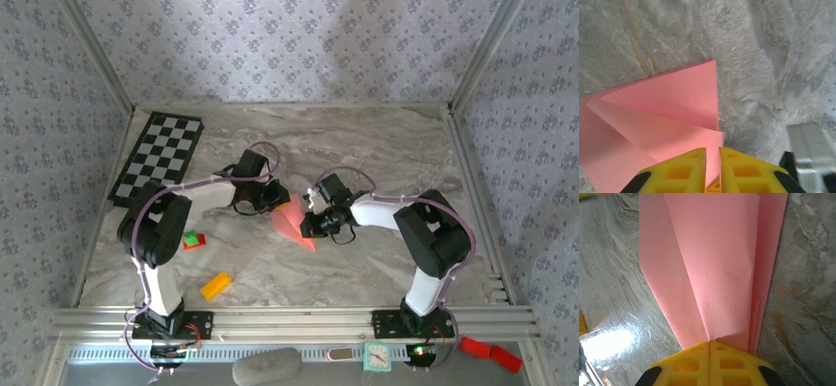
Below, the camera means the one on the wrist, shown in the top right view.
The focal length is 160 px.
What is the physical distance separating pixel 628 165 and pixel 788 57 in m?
0.22

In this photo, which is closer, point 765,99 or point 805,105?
point 765,99

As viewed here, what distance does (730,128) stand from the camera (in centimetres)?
16.6

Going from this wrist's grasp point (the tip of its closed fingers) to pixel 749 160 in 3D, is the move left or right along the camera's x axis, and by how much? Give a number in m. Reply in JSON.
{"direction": "right", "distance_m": 0.017}

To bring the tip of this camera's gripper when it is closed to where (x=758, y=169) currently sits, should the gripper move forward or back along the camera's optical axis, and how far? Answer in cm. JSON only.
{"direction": "back", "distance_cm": 2.8}

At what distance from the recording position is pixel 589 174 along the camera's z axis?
3.36 inches

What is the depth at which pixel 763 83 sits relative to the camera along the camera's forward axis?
186 millimetres

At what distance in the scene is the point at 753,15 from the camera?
139 mm

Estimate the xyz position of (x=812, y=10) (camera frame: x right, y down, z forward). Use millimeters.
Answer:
(148, -123, 222)

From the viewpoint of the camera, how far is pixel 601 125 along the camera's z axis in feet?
0.27

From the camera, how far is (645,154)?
0.344 feet

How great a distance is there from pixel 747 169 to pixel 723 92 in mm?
80

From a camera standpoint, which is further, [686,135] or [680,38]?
[686,135]

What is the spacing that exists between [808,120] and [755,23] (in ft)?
1.14

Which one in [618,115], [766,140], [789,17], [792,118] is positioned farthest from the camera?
[792,118]

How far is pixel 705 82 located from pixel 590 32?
0.07 m

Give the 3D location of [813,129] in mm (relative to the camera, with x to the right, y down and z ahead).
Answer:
(78, 24, 117)

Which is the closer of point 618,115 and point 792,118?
point 618,115

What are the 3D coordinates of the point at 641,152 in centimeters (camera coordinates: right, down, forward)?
(-4.4, 3.7, 10.3)

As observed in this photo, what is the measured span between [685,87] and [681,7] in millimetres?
50

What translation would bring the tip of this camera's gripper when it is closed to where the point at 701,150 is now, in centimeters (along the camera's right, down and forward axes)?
(-0.6, -0.6, -0.9)

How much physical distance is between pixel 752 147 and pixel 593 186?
17.9 centimetres

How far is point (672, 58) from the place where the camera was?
0.10m

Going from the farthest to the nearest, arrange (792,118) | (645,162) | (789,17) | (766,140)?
(792,118)
(766,140)
(789,17)
(645,162)

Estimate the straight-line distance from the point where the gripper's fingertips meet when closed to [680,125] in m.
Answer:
0.04

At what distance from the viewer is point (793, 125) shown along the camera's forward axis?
0.13 meters

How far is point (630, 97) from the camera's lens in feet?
0.29
